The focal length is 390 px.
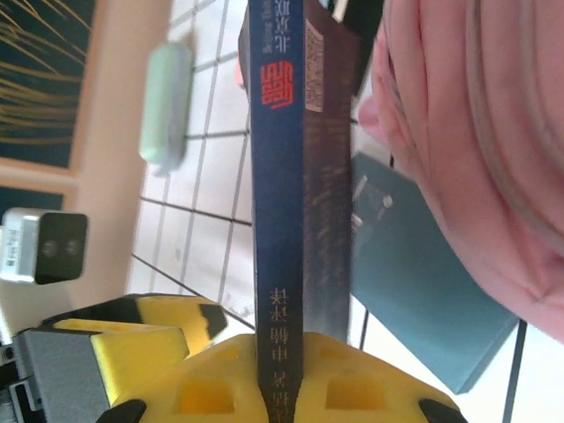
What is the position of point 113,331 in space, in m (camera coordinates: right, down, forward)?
(-0.076, 0.054, 0.174)

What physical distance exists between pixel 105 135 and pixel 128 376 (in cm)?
59.6

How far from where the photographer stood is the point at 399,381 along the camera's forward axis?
0.067 metres

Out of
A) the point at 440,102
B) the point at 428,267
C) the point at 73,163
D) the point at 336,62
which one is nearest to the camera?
the point at 336,62

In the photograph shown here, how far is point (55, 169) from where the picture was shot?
63.4 cm

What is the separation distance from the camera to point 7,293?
7.88 inches

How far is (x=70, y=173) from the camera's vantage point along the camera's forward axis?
64.7 centimetres

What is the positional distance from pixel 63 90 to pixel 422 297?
64.5 centimetres

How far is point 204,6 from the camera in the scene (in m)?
0.568

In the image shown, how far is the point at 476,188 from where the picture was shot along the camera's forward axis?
0.587 ft

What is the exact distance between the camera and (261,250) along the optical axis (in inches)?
2.52

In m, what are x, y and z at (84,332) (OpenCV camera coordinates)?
(-0.088, 0.054, 0.171)

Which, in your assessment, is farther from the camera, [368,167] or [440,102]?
[368,167]

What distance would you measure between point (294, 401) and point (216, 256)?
0.401m

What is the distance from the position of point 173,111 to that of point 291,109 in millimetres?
524

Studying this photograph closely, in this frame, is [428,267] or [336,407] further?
[428,267]

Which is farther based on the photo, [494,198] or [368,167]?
[368,167]

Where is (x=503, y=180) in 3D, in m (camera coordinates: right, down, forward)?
(0.094, -0.013, 0.168)

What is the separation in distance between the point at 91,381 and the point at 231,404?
0.126m

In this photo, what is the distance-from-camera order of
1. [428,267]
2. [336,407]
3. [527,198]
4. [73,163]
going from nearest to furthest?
[336,407], [527,198], [428,267], [73,163]

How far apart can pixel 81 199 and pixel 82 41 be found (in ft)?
0.873

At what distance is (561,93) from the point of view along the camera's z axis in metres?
0.152

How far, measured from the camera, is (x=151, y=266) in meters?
0.610
